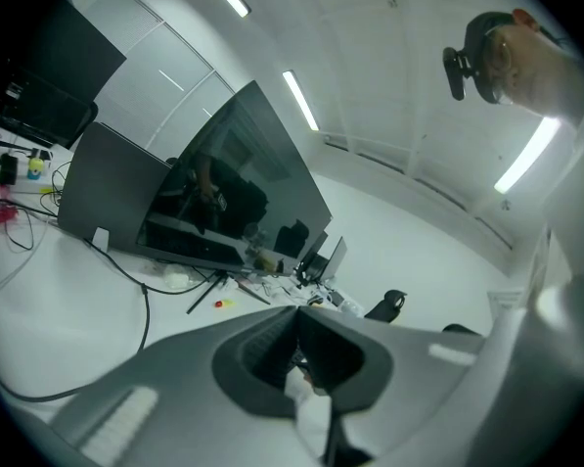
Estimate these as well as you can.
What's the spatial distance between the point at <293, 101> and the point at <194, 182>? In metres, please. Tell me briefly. They're about 3.79 m apart.
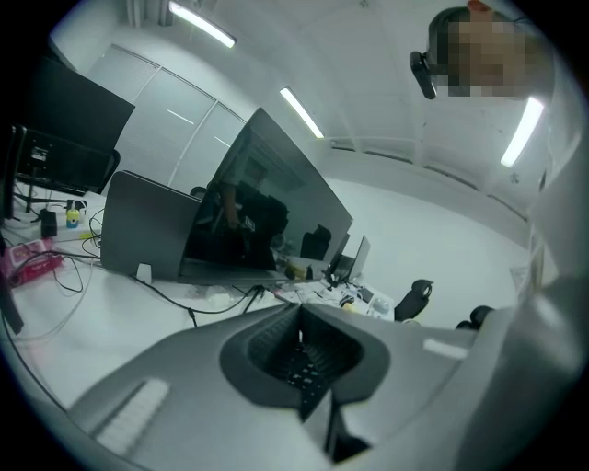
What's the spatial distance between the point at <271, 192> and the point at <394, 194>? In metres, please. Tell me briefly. They're about 3.14 m apart.
